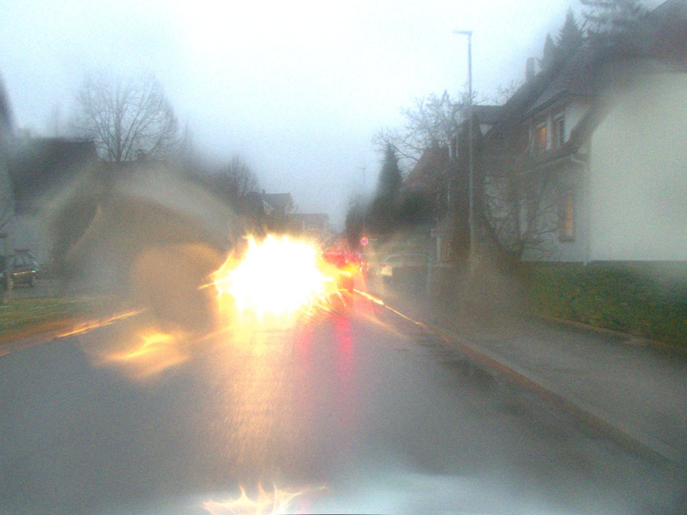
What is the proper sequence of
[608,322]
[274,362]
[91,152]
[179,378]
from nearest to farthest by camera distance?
[179,378] < [274,362] < [608,322] < [91,152]

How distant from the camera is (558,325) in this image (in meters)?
14.7

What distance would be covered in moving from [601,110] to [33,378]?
801 inches

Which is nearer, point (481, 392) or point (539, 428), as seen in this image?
point (539, 428)

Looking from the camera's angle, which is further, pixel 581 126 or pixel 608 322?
pixel 581 126

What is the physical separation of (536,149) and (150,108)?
1648cm

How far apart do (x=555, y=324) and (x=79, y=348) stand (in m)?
9.51

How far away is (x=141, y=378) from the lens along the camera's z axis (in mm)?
8755

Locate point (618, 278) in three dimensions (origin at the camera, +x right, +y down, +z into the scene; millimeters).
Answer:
(4749, 348, 12085)

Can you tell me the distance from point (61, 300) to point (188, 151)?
43.6ft

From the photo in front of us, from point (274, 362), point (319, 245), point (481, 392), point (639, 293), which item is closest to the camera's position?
point (481, 392)

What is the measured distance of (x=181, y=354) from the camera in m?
10.6

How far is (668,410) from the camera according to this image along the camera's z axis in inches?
257

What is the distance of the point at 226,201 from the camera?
67.9m

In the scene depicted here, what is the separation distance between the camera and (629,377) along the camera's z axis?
7.99m

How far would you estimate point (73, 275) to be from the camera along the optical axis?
137 feet

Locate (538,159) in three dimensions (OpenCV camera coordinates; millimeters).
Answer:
(6361, -3033, 22690)

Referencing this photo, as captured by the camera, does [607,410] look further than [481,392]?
No

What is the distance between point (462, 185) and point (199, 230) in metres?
44.6

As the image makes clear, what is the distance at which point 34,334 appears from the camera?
42.2 ft

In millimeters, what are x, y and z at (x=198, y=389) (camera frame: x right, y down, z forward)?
(-1645, 1427, 7822)

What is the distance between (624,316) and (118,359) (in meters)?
8.12

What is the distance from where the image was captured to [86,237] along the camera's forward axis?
41823 millimetres
